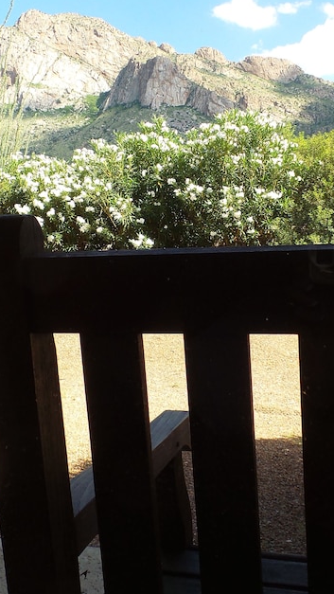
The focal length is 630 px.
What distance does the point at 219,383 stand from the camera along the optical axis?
70 centimetres

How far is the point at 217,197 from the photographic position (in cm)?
788

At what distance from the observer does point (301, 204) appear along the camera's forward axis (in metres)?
8.12

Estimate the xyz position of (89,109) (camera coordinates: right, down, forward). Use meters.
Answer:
(-6.17, -14.91, 49.22)

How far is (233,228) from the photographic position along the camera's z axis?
25.9 feet

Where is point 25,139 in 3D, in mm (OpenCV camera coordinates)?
(-3433, -3801, 15013)

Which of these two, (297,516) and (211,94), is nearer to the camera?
(297,516)

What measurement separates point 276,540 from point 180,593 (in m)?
1.24

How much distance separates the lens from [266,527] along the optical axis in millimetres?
2680

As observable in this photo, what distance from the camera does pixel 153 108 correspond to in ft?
147

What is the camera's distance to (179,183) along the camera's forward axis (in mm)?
7990

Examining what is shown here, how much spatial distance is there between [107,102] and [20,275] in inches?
2125

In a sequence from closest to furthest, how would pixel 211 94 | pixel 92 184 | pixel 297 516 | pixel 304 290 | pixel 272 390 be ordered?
1. pixel 304 290
2. pixel 297 516
3. pixel 272 390
4. pixel 92 184
5. pixel 211 94

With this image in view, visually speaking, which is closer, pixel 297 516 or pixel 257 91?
pixel 297 516

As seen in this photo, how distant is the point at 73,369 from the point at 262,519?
3089 mm

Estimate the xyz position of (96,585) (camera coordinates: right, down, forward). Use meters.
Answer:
(-0.23, 0.95, 2.18)

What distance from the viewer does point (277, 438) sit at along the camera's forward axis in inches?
147

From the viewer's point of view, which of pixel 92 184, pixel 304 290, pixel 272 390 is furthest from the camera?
pixel 92 184

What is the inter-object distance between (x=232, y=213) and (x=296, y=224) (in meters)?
0.91

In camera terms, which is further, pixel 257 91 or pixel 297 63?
pixel 297 63

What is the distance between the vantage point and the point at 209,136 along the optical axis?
311 inches

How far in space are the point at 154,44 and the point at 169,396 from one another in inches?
2539

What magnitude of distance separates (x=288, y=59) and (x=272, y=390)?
62201 millimetres
